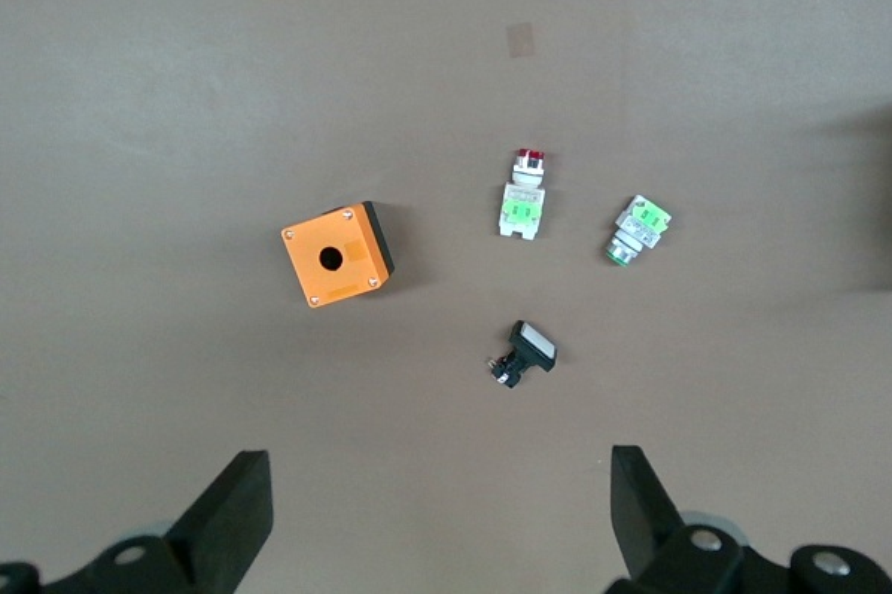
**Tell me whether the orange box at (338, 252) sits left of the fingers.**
Yes

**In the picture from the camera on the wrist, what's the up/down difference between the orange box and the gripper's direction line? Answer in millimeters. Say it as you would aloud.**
Up twenty-two millimetres

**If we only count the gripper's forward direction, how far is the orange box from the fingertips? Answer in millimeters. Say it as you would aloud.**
Three hundred sixty-nine millimetres

